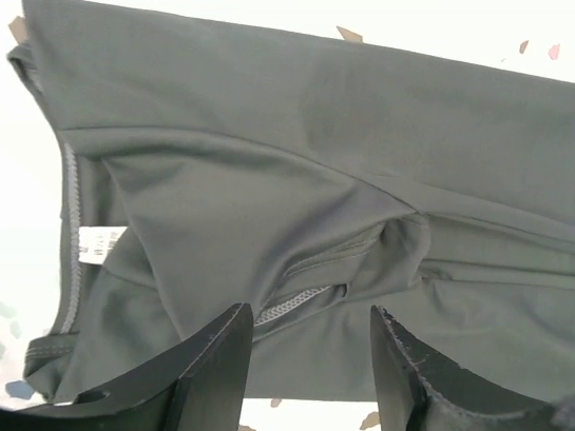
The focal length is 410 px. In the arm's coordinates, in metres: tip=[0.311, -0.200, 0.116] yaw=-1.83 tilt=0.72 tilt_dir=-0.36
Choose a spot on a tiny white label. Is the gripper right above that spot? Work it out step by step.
Tiny white label: at (97, 239)
Spot straight below the gripper: (301, 263)
Offset right in the picture ≈ -0.118 m
Offset up in the picture ≈ 0.015 m
Picture right, in the arm's axes = (cos(yaw), sin(yaw)) = (cos(-1.83), sin(-1.83)) = (-0.256, -0.967)
Picture up, in the arm's axes = (-sin(yaw), cos(yaw)) = (0.967, -0.256)
Move = offset right × picture right + offset up × picture up = -0.118 × (-0.256, -0.967) + 0.015 × (0.967, -0.256) = (0.045, 0.110) m
Goal = tip + move = (0.311, -0.200) + (0.045, 0.110) = (0.356, -0.090) m
Length of the move = √(0.045² + 0.110²) = 0.119 m
Lined up (within 0.02 m)? 0.119 ≥ 0.02, so no
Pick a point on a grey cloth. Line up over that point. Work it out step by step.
Grey cloth: at (477, 200)
Spot straight below the gripper: (301, 263)
Offset right in the picture ≈ 0.111 m
Offset up in the picture ≈ 0.039 m
Picture right, in the arm's axes = (cos(yaw), sin(yaw)) = (cos(-1.83), sin(-1.83)) = (-0.256, -0.967)
Picture up, in the arm's axes = (-sin(yaw), cos(yaw)) = (0.967, -0.256)
Move = offset right × picture right + offset up × picture up = 0.111 × (-0.256, -0.967) + 0.039 × (0.967, -0.256) = (0.009, -0.117) m
Goal = tip + move = (0.311, -0.200) + (0.009, -0.117) = (0.320, -0.317) m
Length of the move = √(0.009² + (-0.117)²) = 0.117 m
Lined up before the move (within 0.02 m)? 0.117 ≥ 0.02, so no
